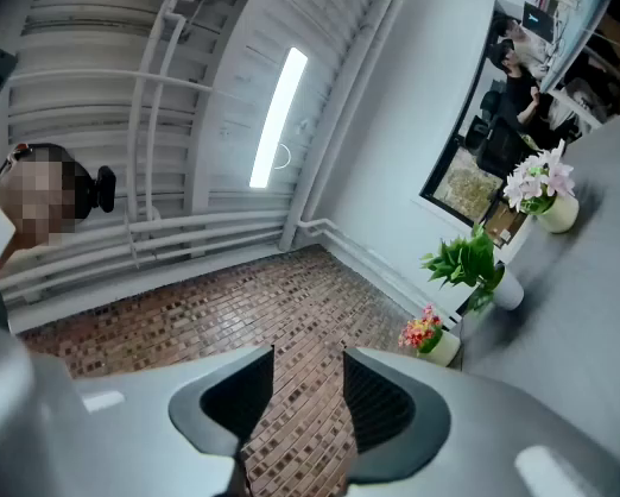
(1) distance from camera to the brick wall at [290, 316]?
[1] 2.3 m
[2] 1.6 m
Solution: [2]
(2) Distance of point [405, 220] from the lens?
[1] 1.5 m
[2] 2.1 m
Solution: [2]
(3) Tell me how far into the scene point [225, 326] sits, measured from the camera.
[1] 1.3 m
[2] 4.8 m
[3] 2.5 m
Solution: [1]
